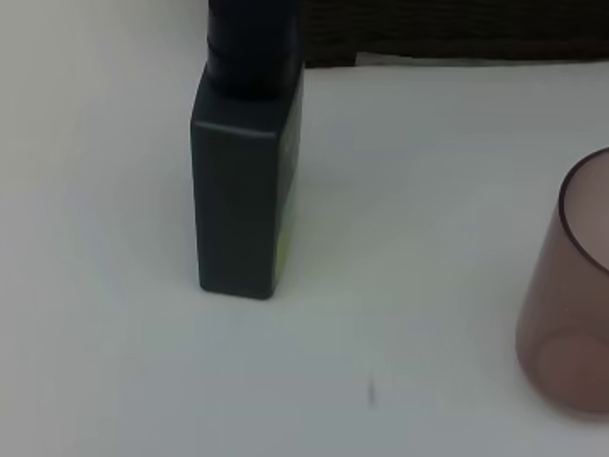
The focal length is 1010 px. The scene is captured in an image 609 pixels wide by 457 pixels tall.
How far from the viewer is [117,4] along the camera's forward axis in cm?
58.5

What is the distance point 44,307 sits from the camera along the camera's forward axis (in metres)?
0.442

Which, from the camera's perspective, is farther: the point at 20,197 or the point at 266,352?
the point at 20,197

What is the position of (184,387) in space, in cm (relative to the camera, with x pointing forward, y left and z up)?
(41.6, 5.0, -6.6)

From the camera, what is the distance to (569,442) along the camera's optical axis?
40.4cm

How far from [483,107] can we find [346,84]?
0.240 feet

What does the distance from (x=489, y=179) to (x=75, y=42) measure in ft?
0.776

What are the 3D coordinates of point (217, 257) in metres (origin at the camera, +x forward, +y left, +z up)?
(0.428, 0.037, -0.012)

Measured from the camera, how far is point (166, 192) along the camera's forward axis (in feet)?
1.609

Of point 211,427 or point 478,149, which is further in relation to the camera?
point 478,149

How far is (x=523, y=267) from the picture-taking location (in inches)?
18.33

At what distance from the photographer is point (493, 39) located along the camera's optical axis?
540mm

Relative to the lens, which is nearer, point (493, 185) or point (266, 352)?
point (266, 352)

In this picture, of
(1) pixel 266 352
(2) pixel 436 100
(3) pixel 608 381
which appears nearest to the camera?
(3) pixel 608 381

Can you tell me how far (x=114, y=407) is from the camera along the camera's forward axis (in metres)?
0.409

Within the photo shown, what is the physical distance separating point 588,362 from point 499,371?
0.052m

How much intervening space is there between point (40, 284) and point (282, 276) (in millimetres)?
108

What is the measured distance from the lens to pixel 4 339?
16.92 inches

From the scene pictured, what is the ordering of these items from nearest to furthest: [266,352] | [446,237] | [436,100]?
[266,352], [446,237], [436,100]

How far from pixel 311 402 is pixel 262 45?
0.147 metres

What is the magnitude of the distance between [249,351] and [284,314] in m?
0.025

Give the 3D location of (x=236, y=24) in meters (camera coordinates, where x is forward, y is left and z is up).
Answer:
(0.354, 0.024, 0.070)

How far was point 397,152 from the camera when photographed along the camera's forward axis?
51.4cm
